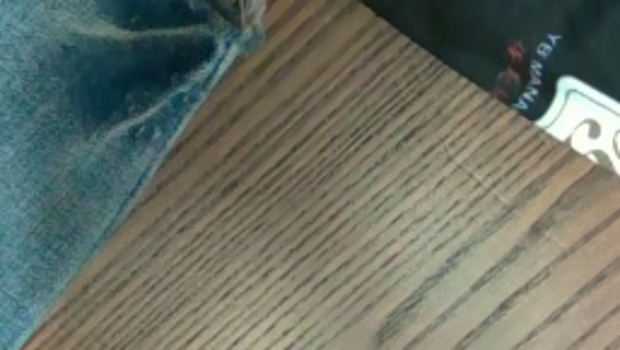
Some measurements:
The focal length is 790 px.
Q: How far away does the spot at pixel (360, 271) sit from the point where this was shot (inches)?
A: 7.5
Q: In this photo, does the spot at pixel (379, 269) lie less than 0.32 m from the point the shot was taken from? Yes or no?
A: Yes
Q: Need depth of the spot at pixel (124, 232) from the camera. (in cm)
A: 17.5
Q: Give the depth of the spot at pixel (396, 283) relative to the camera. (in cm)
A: 19.3
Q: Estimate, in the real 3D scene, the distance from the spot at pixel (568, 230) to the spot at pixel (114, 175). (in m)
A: 0.109
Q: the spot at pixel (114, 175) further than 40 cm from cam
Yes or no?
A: No
